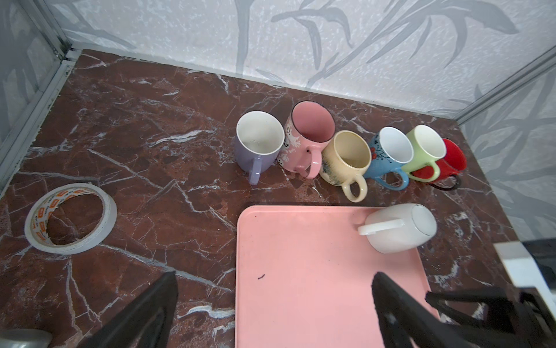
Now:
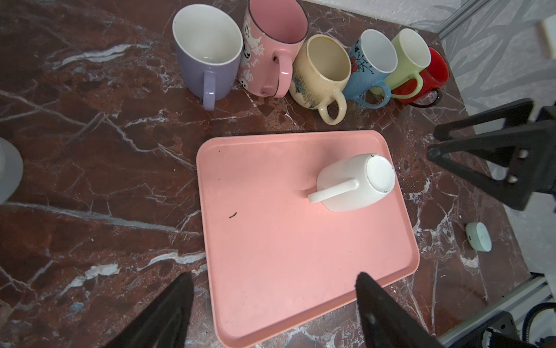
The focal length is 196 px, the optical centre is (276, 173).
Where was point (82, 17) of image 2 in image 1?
[174, 112]
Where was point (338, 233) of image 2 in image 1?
[359, 309]
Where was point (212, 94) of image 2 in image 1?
[258, 173]
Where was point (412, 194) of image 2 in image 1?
[438, 276]
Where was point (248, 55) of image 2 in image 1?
[287, 145]
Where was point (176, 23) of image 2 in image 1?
[239, 124]
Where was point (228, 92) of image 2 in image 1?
[267, 168]
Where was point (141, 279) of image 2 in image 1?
[179, 327]
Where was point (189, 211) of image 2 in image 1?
[226, 268]
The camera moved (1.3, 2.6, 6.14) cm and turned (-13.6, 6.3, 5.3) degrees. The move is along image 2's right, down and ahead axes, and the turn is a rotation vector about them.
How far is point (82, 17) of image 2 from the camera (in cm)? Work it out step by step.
Same point in image 1: (174, 112)
Lens distortion: small, but non-square pixels can throw off triangulation
Estimated depth ≈ 28.8 cm
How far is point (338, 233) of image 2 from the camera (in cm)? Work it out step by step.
Same point in image 1: (359, 309)
Lens distortion: small, but non-square pixels can throw off triangulation
Estimated depth ≈ 34.1 cm
